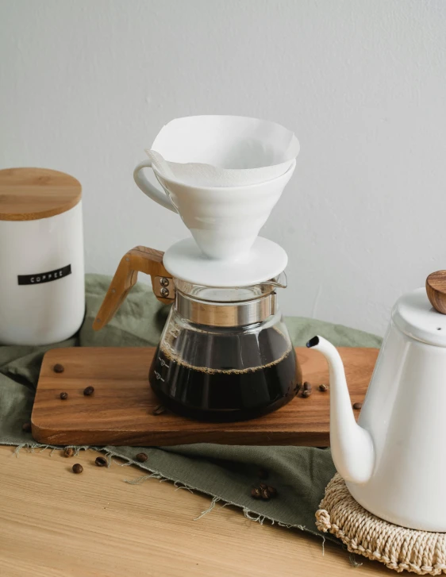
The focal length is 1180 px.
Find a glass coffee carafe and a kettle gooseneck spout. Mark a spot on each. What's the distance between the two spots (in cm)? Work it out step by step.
Glass coffee carafe: pixel (213, 344), depth ≈ 98.1 cm
Kettle gooseneck spout: pixel (344, 422), depth ≈ 84.8 cm
Offset in the image plane ≈ 10.8 cm
Depth offset = 98.1 − 84.8 = 13.3 cm
Distance = √(offset in the image plane² + depth offset²) = √(10.8² + 13.3²) = 17.1 cm
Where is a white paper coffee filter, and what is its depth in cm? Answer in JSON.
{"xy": [222, 151], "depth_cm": 100.4}
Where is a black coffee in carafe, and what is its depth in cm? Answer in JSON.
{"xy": [225, 374], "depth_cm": 97.5}
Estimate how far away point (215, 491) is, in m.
0.95
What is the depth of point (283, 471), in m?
0.95
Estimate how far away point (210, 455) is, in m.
0.97
